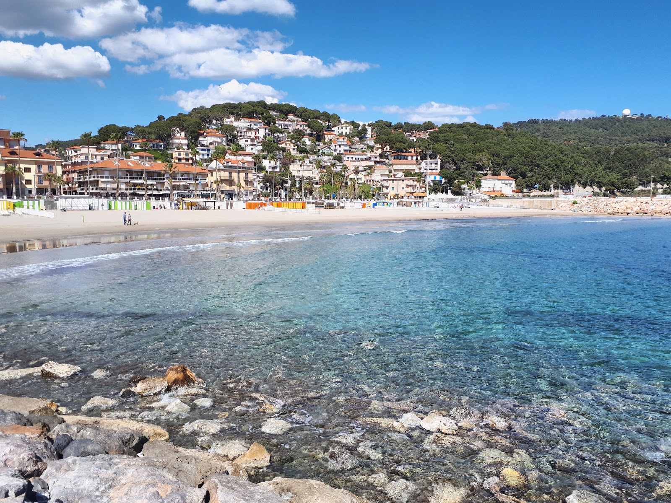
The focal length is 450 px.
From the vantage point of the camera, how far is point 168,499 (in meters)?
3.95

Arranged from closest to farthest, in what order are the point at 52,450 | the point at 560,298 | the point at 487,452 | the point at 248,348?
the point at 52,450
the point at 487,452
the point at 248,348
the point at 560,298

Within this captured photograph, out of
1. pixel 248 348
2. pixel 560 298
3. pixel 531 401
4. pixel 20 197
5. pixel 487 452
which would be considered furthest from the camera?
pixel 20 197

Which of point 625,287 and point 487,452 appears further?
point 625,287

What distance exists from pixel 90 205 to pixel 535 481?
66.9 metres

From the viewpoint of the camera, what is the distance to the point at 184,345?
10.7 m

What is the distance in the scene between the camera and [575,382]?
877 centimetres

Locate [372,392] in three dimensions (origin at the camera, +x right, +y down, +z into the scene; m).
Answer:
(0.66, 2.54, 8.22)

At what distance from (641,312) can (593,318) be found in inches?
76.0

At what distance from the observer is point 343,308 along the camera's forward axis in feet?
47.2

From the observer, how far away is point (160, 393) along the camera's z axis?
26.1 feet

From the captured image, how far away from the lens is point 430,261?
25.1 m

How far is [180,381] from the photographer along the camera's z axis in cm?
819

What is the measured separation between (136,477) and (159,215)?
55.0 metres

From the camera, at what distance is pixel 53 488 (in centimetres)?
412

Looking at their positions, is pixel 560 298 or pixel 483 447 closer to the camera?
pixel 483 447

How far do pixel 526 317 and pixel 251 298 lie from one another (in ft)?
28.9

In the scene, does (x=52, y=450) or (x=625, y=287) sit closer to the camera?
(x=52, y=450)

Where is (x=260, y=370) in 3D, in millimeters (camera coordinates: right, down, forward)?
(-1517, 2405, 9164)

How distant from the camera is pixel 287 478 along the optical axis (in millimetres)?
5316

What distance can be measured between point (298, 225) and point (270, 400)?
1788 inches

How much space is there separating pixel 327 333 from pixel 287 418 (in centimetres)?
464

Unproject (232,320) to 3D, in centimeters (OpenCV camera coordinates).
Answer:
(-291, 195, 1292)
